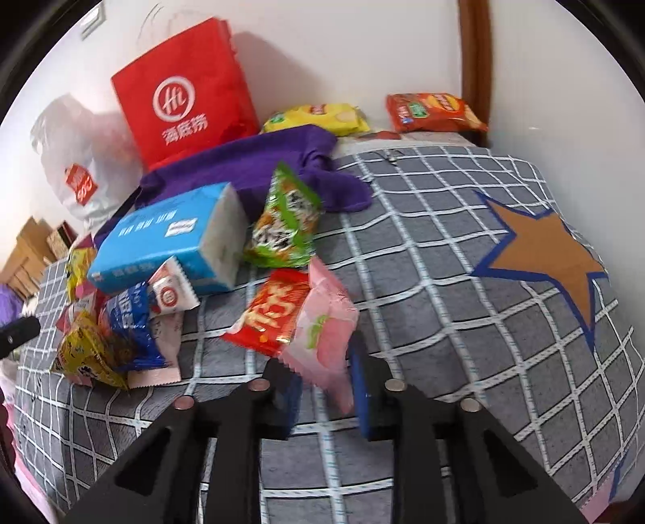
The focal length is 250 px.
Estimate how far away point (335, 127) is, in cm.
36.0
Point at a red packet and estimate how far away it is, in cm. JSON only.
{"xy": [274, 310], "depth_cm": 14.3}
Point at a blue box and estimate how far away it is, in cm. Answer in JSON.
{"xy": [169, 246], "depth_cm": 14.9}
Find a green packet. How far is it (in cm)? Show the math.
Location: (286, 226)
Edge pixels: (262, 212), (314, 231)
Apparent size = sqrt((314 - 262)^2 + (231 - 212)^2) = 55 px
Real size: about 4.2 cm
Distance = focal length * real size / apparent size = 250 * 4.2 / 55 = 19.1 cm
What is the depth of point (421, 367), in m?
0.126
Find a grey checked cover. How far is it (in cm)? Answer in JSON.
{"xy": [403, 226], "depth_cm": 20.1}
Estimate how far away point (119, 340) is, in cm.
12.5
